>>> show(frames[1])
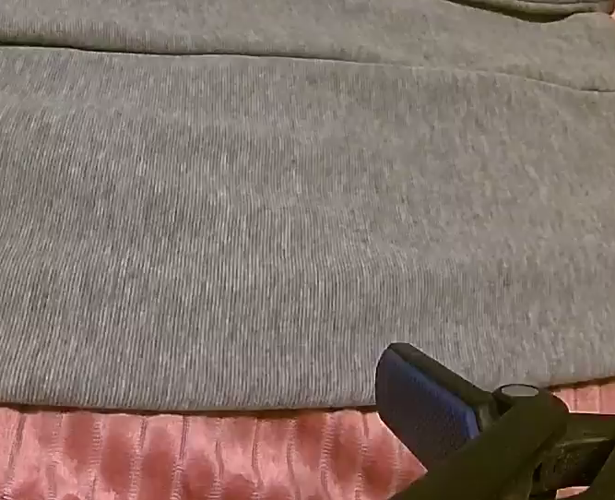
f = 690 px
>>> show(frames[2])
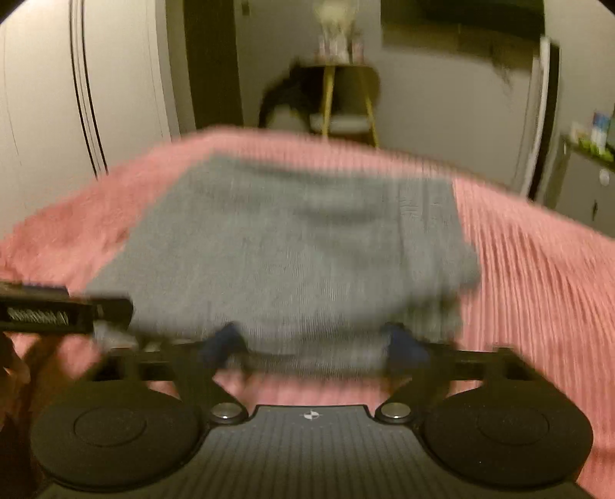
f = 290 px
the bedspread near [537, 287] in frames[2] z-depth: 22 cm
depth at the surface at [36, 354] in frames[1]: 20 cm
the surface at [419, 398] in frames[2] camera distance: 6 cm
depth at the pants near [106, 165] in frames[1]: 25 cm
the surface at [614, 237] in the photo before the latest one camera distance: 30 cm
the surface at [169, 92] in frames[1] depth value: 29 cm
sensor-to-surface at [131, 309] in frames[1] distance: 22 cm
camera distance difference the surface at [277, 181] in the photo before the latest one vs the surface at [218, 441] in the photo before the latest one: 6 cm
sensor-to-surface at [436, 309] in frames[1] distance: 25 cm
